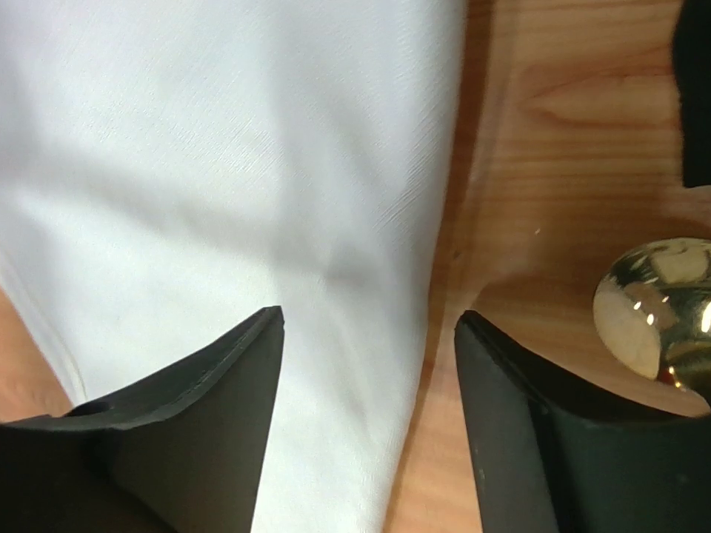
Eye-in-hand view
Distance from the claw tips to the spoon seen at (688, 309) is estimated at 8.6 cm.
